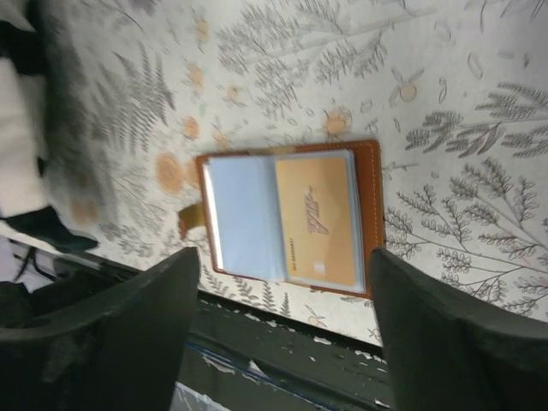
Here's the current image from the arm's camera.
In camera coordinates, the surface at (223, 150) has a depth of 0.301m.
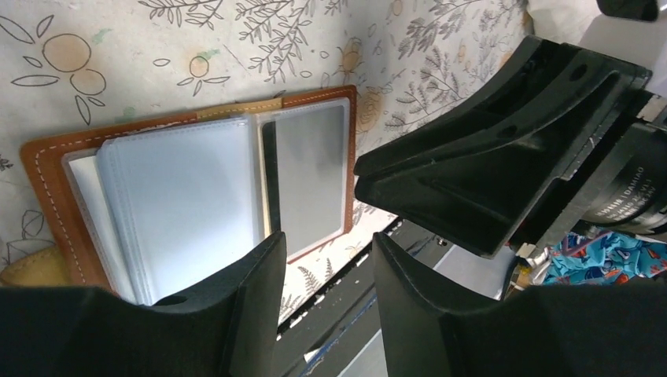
In camera coordinates, the surface at (435, 148) has a depth of 0.168m.
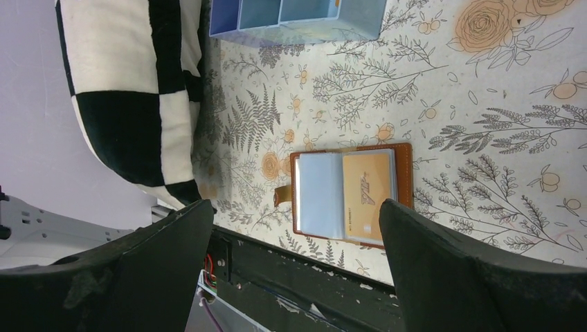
In camera coordinates, the surface at (140, 145) has a depth of 0.452m.
